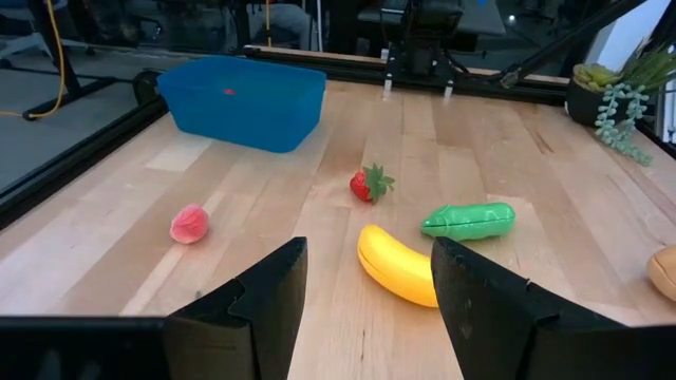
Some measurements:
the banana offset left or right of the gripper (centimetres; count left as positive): -3.0
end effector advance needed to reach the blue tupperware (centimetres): 29.7
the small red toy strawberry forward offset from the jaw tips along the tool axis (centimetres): 22.1
